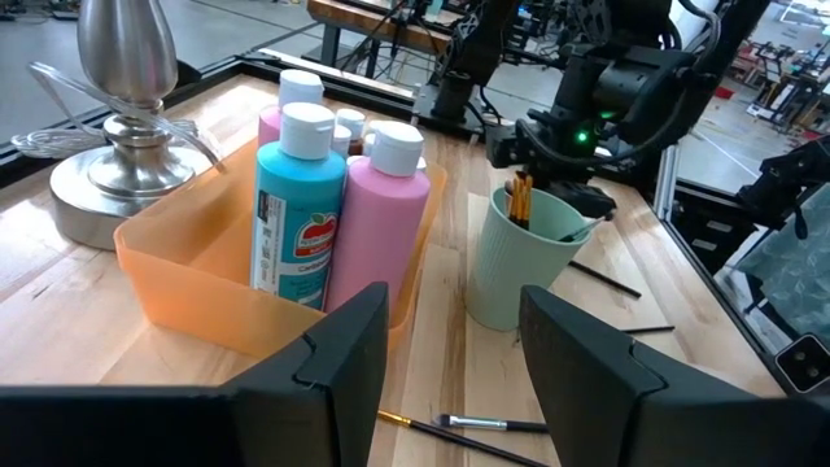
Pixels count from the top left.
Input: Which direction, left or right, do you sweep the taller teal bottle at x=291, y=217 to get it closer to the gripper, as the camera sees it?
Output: Right.
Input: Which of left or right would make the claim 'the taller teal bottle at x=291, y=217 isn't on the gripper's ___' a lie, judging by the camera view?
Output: Left.
